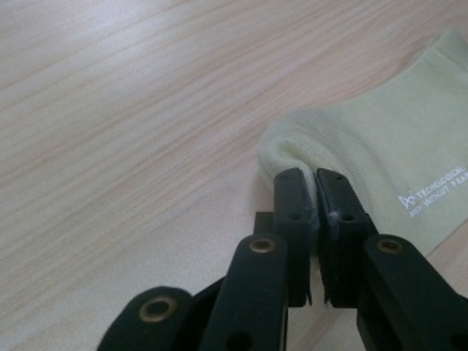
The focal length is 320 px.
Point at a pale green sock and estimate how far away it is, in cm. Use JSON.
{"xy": [440, 138], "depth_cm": 16.4}
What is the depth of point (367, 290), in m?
0.074
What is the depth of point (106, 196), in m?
0.134
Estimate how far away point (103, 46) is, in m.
0.167
